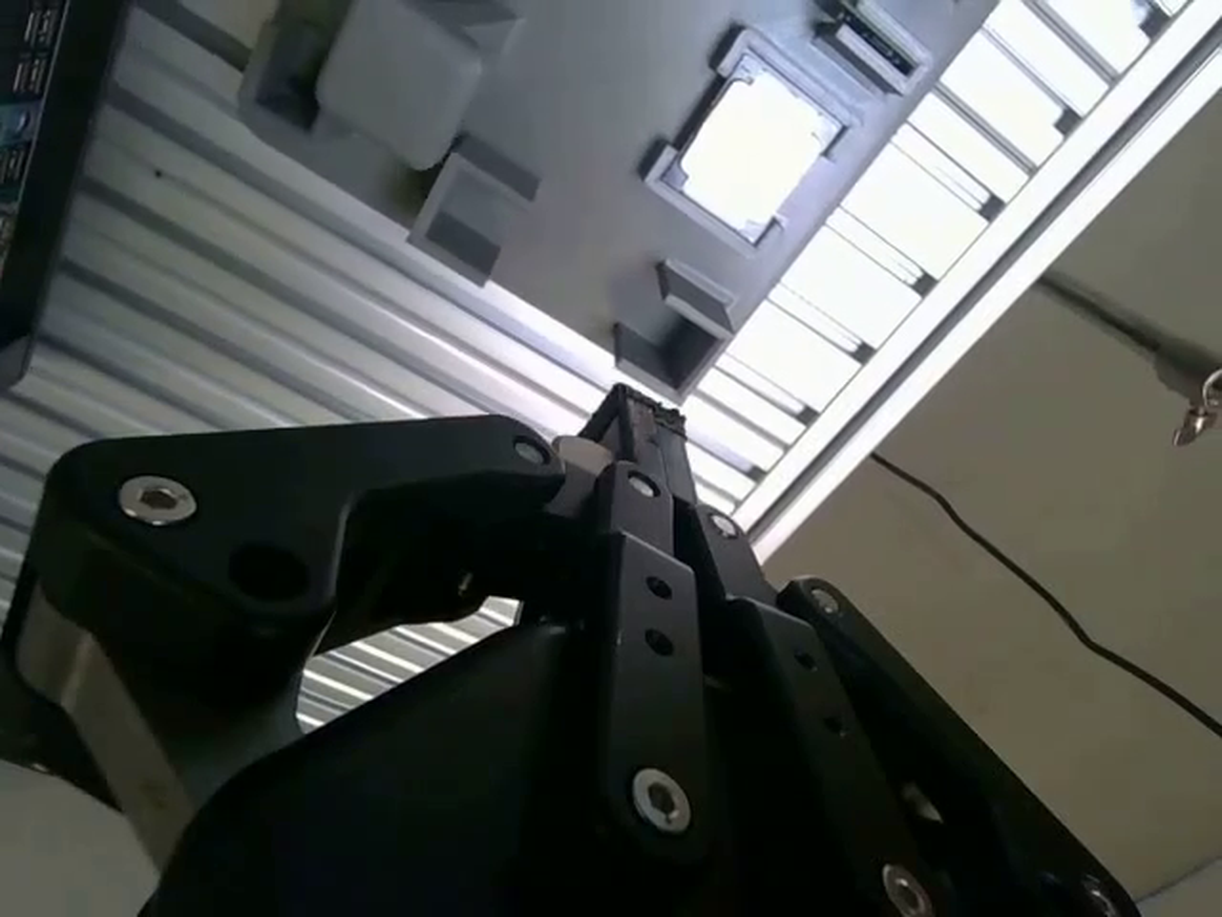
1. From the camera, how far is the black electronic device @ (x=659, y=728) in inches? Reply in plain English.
It's about 2.8 inches away.
